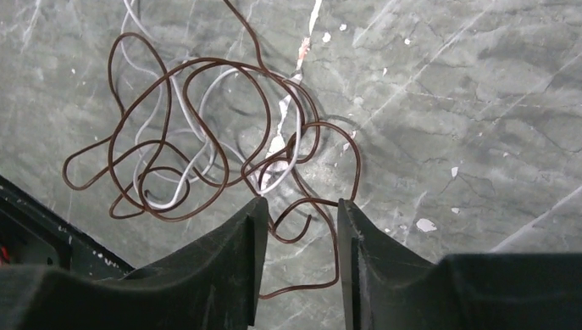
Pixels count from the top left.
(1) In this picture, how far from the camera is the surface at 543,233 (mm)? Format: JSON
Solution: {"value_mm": 144}
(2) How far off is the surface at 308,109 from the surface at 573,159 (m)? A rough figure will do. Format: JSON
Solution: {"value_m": 0.11}
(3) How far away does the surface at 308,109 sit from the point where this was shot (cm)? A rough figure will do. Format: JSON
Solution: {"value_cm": 18}
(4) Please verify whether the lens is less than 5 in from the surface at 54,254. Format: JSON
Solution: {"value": false}
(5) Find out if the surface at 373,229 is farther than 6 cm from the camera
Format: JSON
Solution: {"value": true}
